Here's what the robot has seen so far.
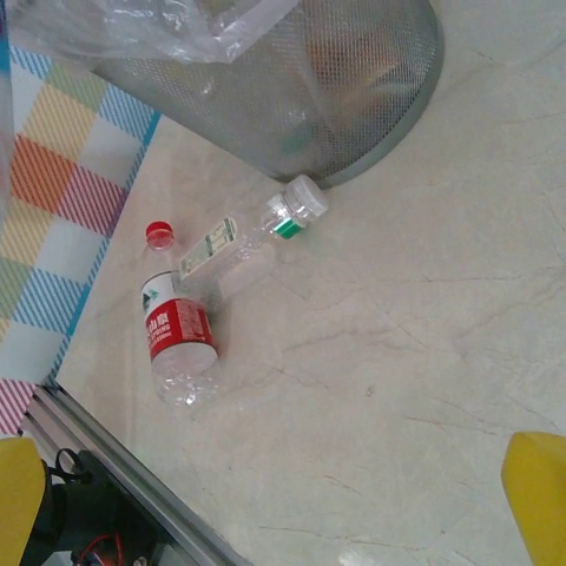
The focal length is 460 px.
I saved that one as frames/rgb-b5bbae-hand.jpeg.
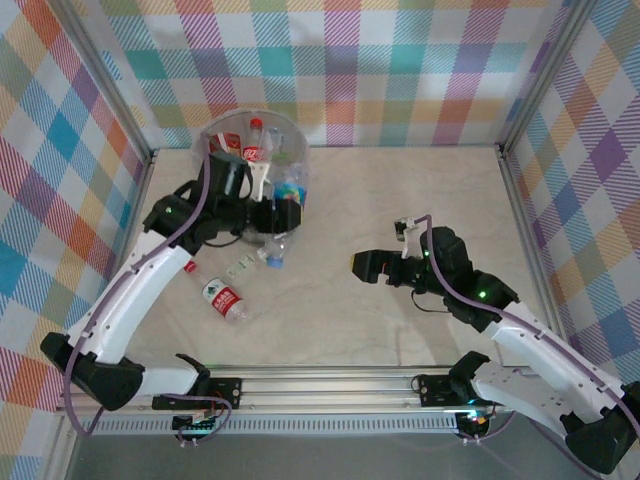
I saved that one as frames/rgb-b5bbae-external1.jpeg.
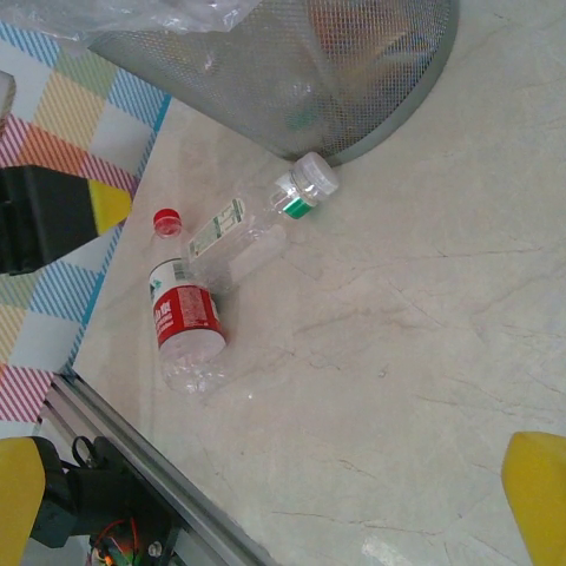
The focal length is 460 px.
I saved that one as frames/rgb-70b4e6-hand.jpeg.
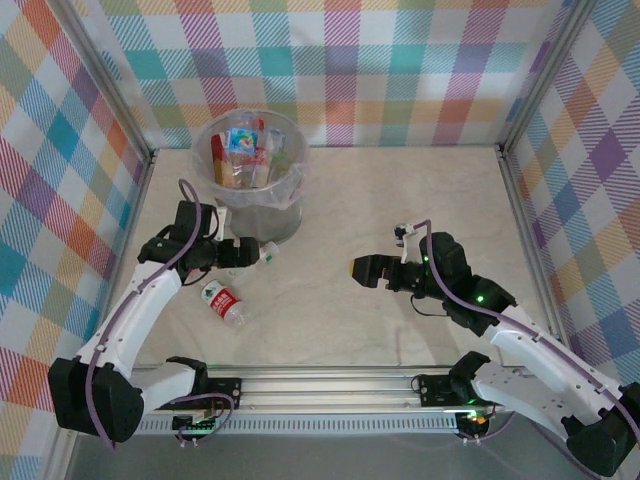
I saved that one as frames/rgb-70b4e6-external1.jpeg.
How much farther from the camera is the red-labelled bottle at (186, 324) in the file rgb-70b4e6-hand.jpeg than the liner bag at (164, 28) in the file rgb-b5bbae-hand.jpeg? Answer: 16.4 centimeters
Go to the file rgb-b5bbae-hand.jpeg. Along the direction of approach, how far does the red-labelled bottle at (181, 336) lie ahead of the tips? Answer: 29.9 centimeters
